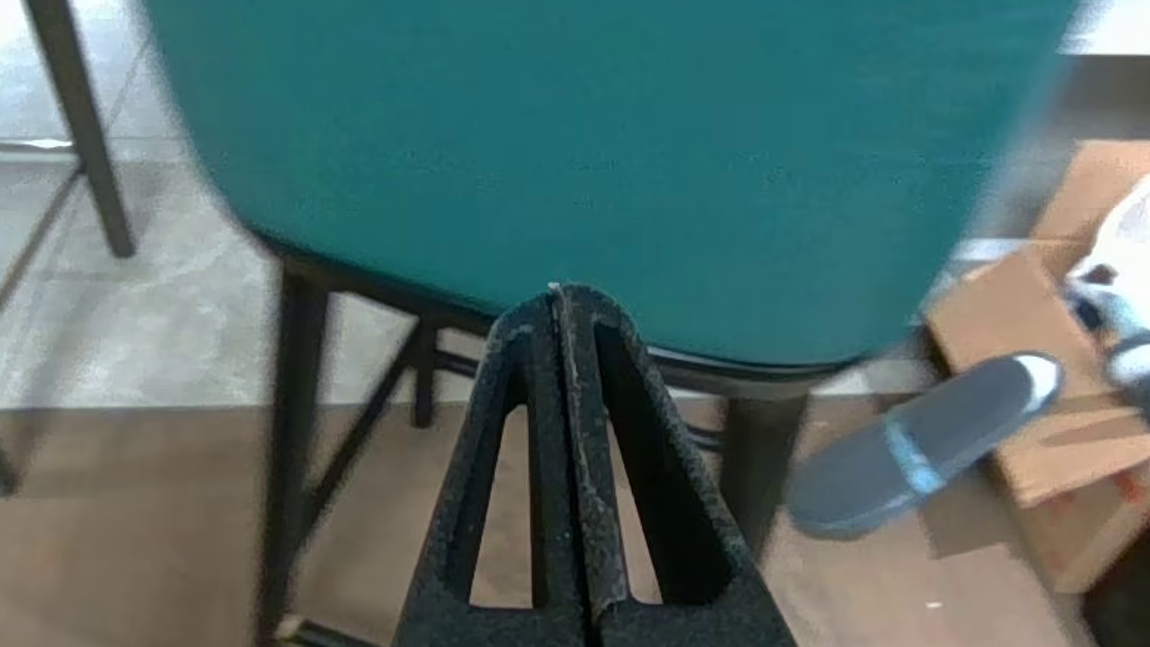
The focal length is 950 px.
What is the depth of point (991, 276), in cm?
103.6
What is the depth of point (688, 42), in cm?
29.0
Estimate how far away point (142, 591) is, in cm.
92.3
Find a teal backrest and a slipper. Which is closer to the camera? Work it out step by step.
Teal backrest: pixel (595, 56), depth ≈ 30.5 cm
Slipper: pixel (912, 445), depth ≈ 95.2 cm
Depths: 30.5 < 95.2
Closer: teal backrest
